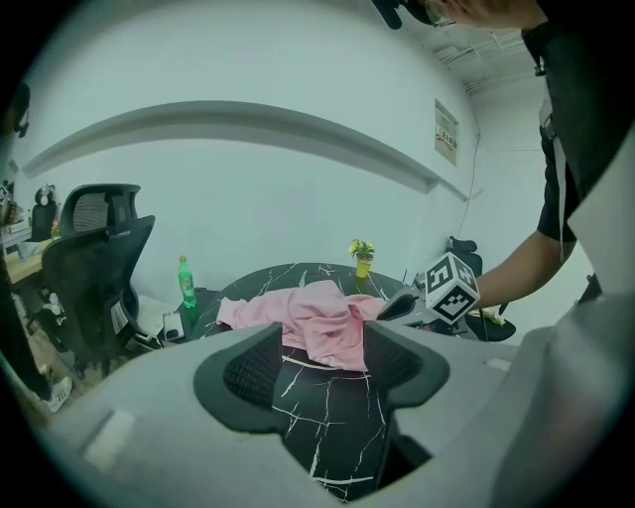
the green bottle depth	505 millimetres.
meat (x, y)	Meat not visible.
